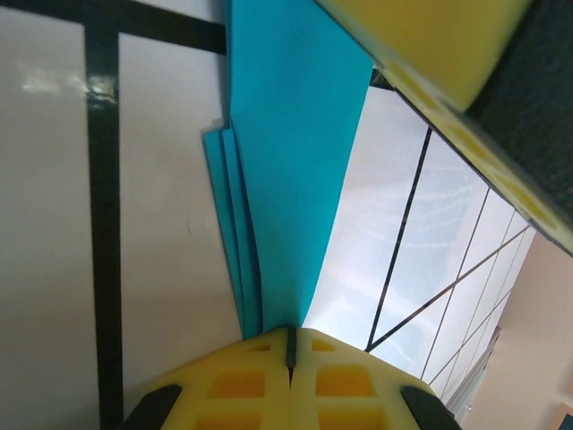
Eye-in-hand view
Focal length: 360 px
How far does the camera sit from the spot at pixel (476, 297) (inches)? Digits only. 11.3
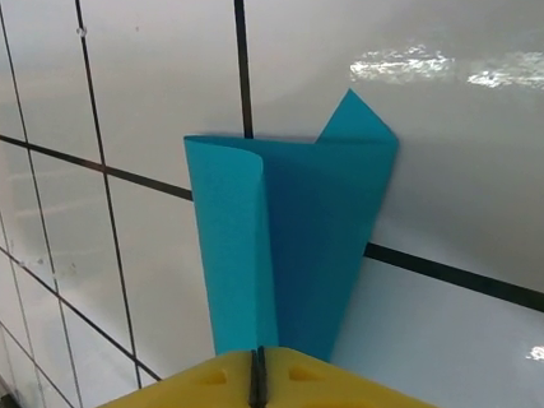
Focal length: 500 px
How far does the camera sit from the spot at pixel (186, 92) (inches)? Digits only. 6.3
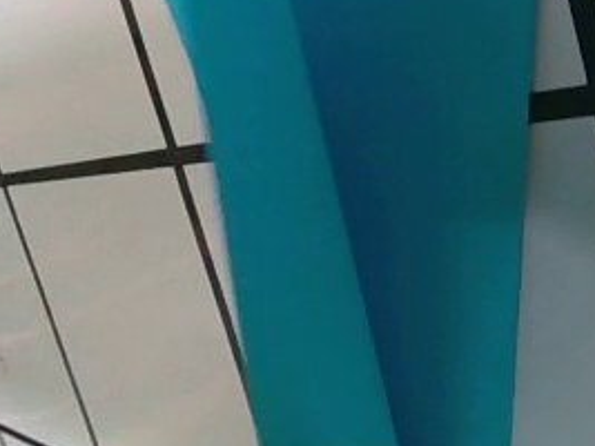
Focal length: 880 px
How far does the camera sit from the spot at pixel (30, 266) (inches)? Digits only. 10.6
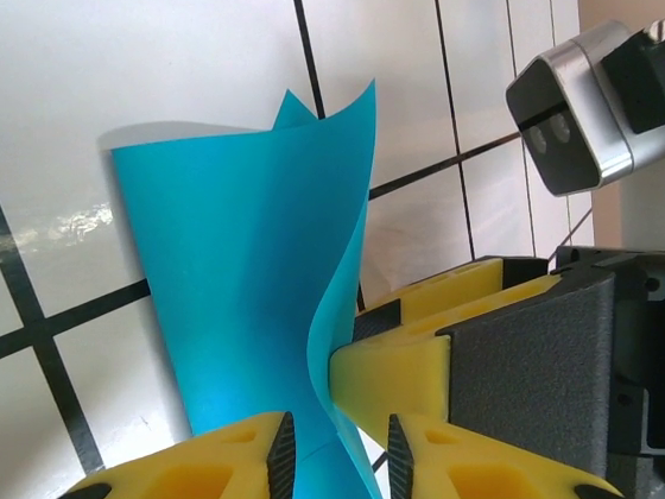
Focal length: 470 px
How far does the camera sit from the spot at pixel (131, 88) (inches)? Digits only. 4.2
